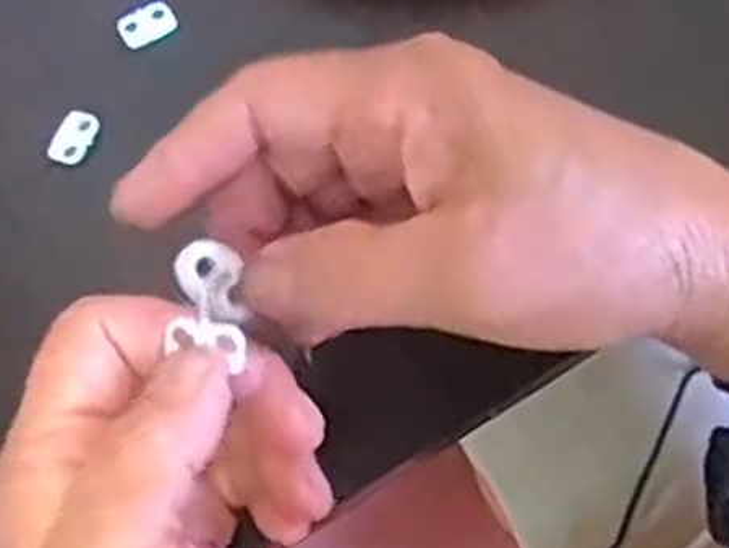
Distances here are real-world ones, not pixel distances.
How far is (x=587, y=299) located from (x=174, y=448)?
9.5 centimetres

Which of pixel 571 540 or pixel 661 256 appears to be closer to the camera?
pixel 661 256

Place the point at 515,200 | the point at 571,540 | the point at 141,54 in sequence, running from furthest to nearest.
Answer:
1. the point at 571,540
2. the point at 141,54
3. the point at 515,200

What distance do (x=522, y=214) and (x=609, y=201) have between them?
0.067ft

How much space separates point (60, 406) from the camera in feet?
0.83

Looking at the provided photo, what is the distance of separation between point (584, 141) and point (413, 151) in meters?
0.04

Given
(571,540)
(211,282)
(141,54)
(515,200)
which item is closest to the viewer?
(515,200)

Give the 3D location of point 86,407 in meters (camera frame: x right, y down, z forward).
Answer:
(-0.061, 0.029, 0.256)

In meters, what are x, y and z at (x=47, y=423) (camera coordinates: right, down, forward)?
(-0.069, 0.033, 0.254)

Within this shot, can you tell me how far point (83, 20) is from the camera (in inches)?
15.60

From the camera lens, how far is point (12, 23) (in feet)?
1.29

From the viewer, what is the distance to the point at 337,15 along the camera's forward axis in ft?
1.31

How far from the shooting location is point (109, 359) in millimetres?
258

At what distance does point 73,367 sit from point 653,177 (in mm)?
136

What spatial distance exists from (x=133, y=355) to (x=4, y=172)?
14.2cm

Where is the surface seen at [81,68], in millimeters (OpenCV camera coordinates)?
(-95, -69, 389)

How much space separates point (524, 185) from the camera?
248mm

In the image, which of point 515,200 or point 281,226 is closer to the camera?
point 515,200

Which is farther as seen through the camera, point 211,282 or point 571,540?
point 571,540

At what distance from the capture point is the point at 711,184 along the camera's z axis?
265 mm

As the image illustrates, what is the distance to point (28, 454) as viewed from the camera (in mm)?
253

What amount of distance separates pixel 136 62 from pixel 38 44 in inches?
1.31

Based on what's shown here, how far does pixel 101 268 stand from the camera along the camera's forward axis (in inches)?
14.66
